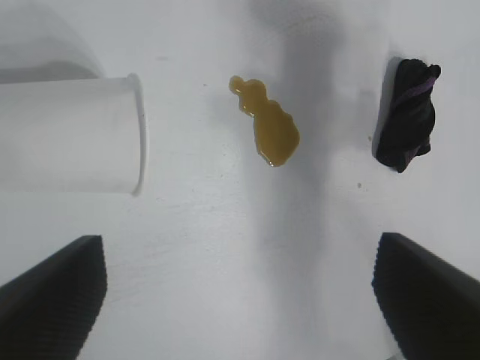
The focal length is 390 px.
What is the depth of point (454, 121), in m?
0.465
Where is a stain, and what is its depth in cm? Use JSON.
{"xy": [277, 136], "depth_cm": 32.0}
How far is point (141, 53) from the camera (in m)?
0.248
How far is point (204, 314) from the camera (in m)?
0.304
